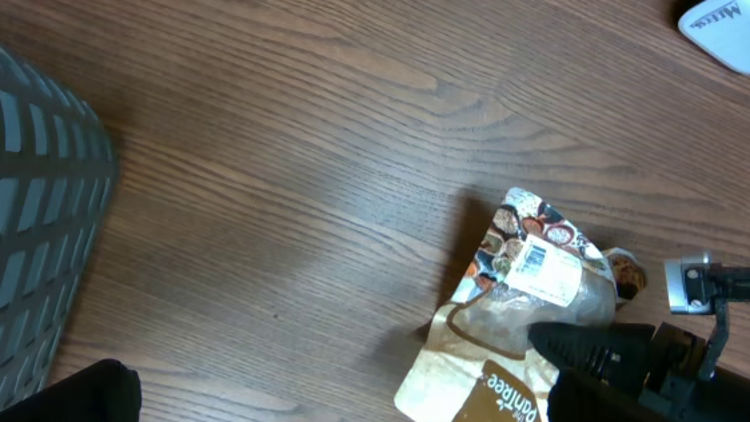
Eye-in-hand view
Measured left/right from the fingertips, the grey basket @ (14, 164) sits 0.124m to the left.
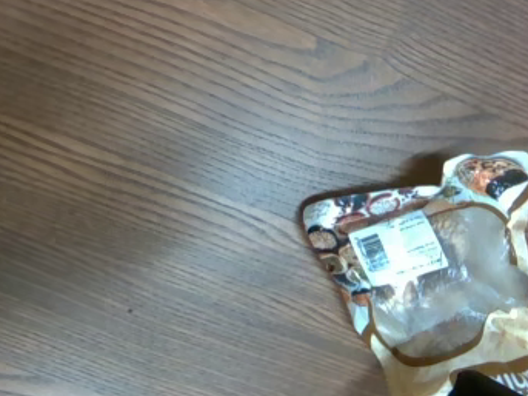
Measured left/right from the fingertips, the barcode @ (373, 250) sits 0.108m to the right.
